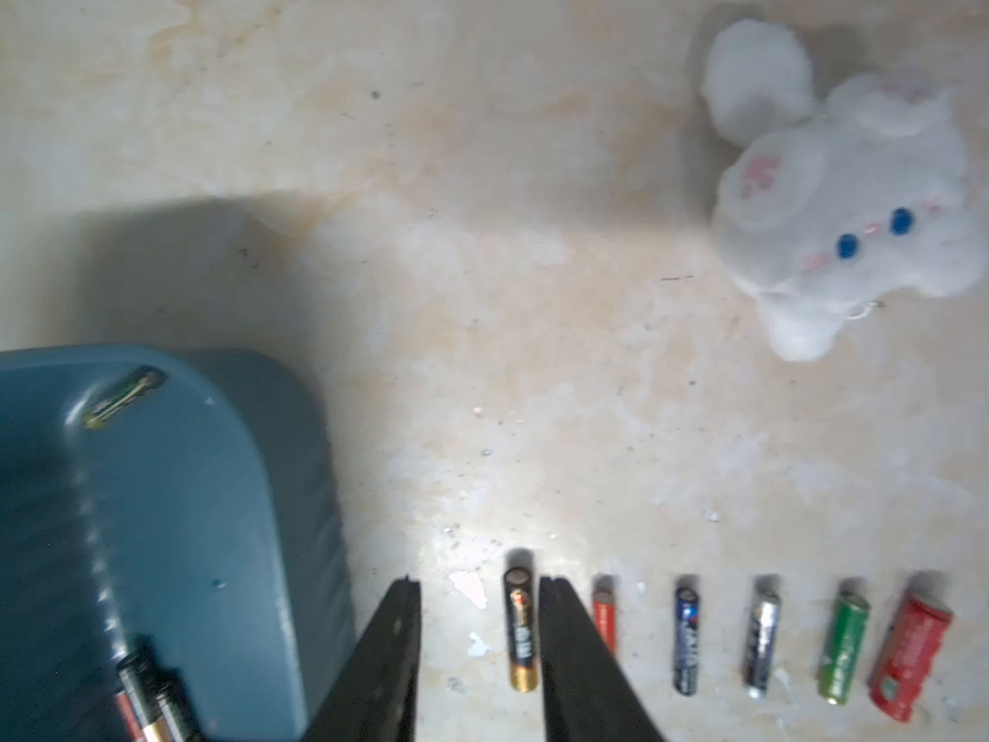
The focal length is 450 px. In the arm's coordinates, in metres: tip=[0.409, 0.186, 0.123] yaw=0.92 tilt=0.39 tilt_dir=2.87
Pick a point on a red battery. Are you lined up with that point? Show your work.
Red battery: at (923, 621)
Spot straight below the gripper: (506, 446)
Offset right in the picture ≈ 0.164 m
Offset up in the picture ≈ -0.056 m
Picture right, in the arm's axes = (cos(yaw), sin(yaw)) = (cos(0.92), sin(0.92)) = (0.606, 0.796)
Picture up, in the arm's axes = (-sin(yaw), cos(yaw)) = (-0.796, 0.606)
Move = offset right × picture right + offset up × picture up = 0.164 × (0.606, 0.796) + (-0.056) × (-0.796, 0.606) = (0.144, 0.097) m
Goal = tip + move = (0.409, 0.186) + (0.144, 0.097) = (0.553, 0.283) m
Length of the move = √(0.144² + 0.097²) = 0.174 m
Lined up (within 0.02 m)? 0.174 ≥ 0.02, so no
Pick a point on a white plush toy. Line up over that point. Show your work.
White plush toy: at (842, 217)
Spot straight below the gripper: (506, 446)
Offset right in the picture ≈ 0.103 m
Offset up in the picture ≈ 0.085 m
Picture right, in the arm's axes = (cos(yaw), sin(yaw)) = (cos(0.92), sin(0.92)) = (0.606, 0.796)
Picture up, in the arm's axes = (-sin(yaw), cos(yaw)) = (-0.796, 0.606)
Move = offset right × picture right + offset up × picture up = 0.103 × (0.606, 0.796) + 0.085 × (-0.796, 0.606) = (-0.005, 0.133) m
Goal = tip + move = (0.409, 0.186) + (-0.005, 0.133) = (0.404, 0.319) m
Length of the move = √((-0.005)² + 0.133²) = 0.133 m
Lined up before the move (within 0.02 m)? 0.133 ≥ 0.02, so no
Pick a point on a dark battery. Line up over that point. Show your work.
Dark battery: at (685, 596)
Spot straight below the gripper: (506, 446)
Offset right in the picture ≈ 0.077 m
Offset up in the picture ≈ -0.057 m
Picture right, in the arm's axes = (cos(yaw), sin(yaw)) = (cos(0.92), sin(0.92)) = (0.606, 0.796)
Picture up, in the arm's axes = (-sin(yaw), cos(yaw)) = (-0.796, 0.606)
Move = offset right × picture right + offset up × picture up = 0.077 × (0.606, 0.796) + (-0.057) × (-0.796, 0.606) = (0.092, 0.027) m
Goal = tip + move = (0.409, 0.186) + (0.092, 0.027) = (0.501, 0.213) m
Length of the move = √(0.092² + 0.027²) = 0.096 m
Lined up before the move (within 0.02 m)? 0.096 ≥ 0.02, so no
